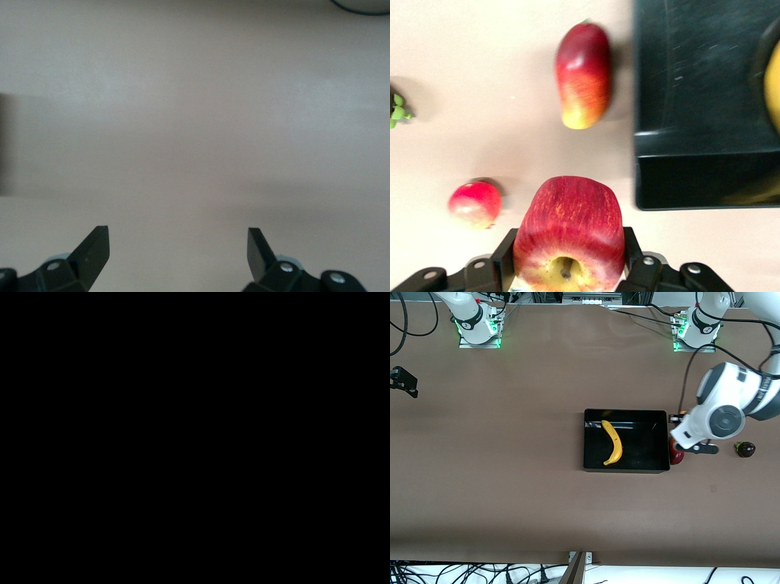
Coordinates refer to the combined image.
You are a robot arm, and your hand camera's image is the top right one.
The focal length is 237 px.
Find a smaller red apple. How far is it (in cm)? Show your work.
Position in the image: (475, 204)
Edge pixels: (456, 190), (499, 215)
Size in the image = √((499 − 456)² + (215 − 190)²) = 50 px
Real size ≈ 7.7 cm
Depth = focal length × real size ÷ size in the image = 237 × 7.7 ÷ 50 = 36.5 cm
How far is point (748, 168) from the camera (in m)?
0.325
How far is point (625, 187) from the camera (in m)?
0.393
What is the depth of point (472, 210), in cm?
35.7
